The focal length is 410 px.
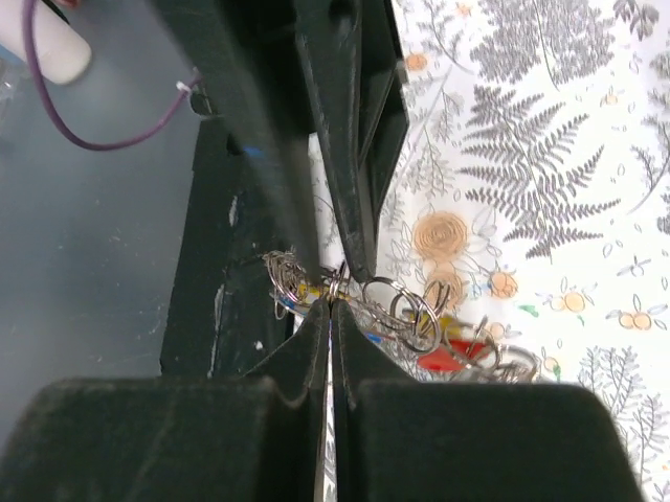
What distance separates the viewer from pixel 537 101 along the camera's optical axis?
317 mm

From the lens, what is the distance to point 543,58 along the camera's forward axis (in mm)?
329

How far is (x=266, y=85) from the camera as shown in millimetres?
128

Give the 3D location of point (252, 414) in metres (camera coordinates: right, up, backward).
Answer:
(-0.007, -0.013, -0.033)

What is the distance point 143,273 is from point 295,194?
319 mm

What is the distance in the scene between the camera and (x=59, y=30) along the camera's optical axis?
534 mm

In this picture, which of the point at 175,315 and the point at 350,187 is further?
the point at 175,315

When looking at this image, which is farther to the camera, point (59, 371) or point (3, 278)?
point (3, 278)

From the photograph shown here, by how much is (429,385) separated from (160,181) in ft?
1.494

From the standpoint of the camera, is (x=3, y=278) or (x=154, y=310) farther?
(x=3, y=278)

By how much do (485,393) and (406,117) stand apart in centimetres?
15.6

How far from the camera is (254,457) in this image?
33 millimetres

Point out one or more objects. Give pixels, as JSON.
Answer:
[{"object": "keyring", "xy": [432, 326]}]

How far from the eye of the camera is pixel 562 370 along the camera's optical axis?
24.9 centimetres

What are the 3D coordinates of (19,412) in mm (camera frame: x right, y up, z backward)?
(-304, -151, -391)

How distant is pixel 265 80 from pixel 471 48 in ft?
0.971

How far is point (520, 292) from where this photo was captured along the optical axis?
0.273 m

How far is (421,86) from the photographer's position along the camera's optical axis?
0.360m
